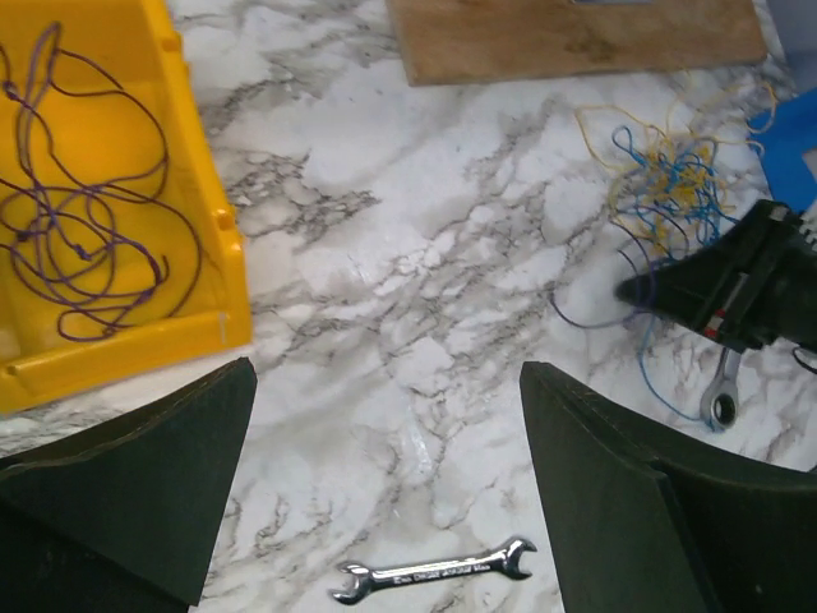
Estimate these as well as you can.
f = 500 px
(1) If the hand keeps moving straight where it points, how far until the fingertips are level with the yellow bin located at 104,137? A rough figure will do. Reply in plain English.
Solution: The axial distance from the jaws to the yellow bin is 179 millimeters.
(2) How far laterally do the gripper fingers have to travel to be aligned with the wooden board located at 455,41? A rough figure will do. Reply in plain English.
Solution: The side-to-side move that centers the gripper on the wooden board is 40 millimeters right.
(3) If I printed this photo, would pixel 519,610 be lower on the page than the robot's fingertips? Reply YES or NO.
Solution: YES.
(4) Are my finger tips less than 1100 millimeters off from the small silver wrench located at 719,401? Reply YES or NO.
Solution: YES
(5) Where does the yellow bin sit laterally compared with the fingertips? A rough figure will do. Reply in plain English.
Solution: The lateral shift required before the jaws line up with the yellow bin is 171 millimeters left.
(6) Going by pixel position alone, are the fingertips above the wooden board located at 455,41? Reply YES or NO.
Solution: NO.
